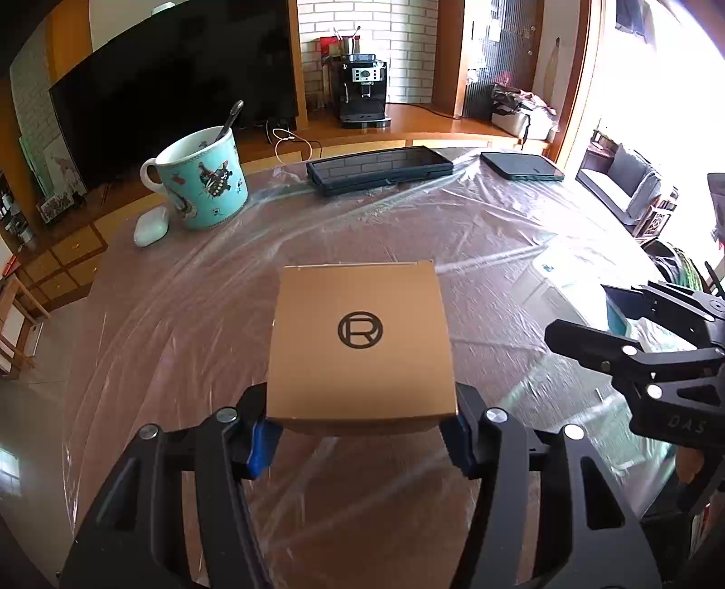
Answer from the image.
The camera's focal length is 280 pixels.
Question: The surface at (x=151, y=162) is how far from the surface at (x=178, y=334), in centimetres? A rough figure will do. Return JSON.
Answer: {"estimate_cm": 19}

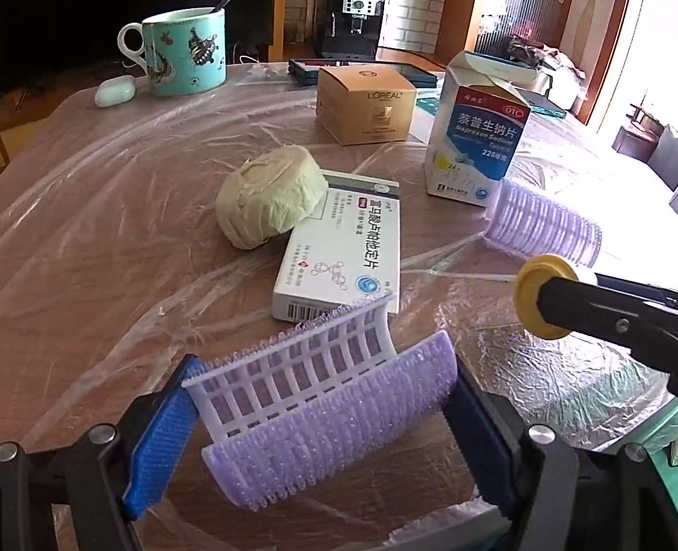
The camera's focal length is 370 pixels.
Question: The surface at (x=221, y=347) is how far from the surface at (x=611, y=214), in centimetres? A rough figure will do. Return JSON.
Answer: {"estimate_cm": 32}

